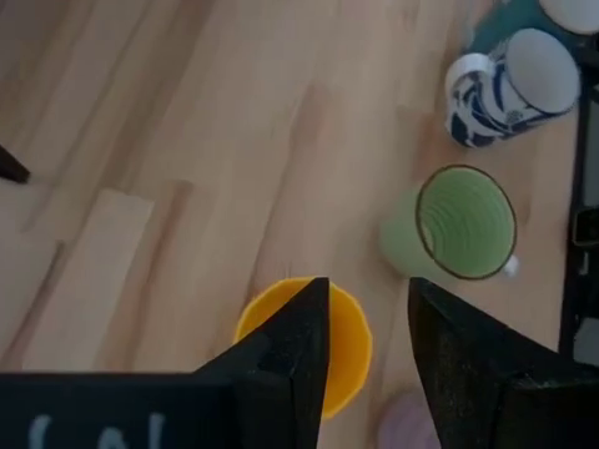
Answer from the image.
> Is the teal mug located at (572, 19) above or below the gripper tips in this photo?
above
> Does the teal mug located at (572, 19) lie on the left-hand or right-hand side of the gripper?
right
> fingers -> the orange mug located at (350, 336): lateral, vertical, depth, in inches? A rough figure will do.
left 0 / down 4 / forward 5
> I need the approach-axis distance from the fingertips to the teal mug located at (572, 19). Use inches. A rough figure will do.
12
